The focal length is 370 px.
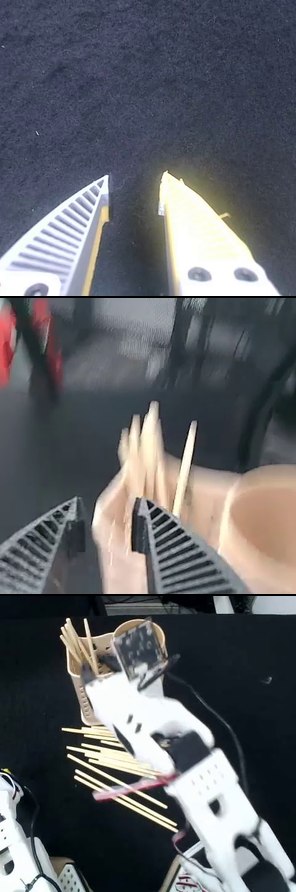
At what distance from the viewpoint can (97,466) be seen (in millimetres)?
438

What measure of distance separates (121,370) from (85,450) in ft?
0.53

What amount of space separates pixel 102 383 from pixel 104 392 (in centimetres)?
2.3

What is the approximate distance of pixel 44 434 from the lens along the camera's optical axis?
18.94 inches

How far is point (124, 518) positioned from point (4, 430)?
0.30 m

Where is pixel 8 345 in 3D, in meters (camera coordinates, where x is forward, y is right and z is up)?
(1.549, -0.596, 0.429)

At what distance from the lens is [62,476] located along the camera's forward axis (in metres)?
0.42

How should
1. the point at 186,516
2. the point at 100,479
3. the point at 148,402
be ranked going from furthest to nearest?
1. the point at 148,402
2. the point at 100,479
3. the point at 186,516

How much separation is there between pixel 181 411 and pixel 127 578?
37.6cm

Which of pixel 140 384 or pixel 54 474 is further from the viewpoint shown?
pixel 140 384

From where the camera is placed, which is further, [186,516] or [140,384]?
[140,384]

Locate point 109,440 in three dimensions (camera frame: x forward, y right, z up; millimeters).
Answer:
(474, -49, 7)

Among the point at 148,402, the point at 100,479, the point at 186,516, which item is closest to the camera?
the point at 186,516

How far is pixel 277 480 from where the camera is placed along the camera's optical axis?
23.9cm

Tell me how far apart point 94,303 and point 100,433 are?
0.16 m

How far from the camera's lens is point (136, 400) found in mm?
554

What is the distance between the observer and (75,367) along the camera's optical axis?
1.806ft

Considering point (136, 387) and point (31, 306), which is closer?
point (31, 306)

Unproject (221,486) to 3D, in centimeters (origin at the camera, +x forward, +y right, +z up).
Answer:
(25.9, 4.9, -2.7)

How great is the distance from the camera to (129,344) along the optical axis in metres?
0.51

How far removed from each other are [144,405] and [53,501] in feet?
0.70

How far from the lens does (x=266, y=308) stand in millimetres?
464

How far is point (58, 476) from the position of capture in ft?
1.39
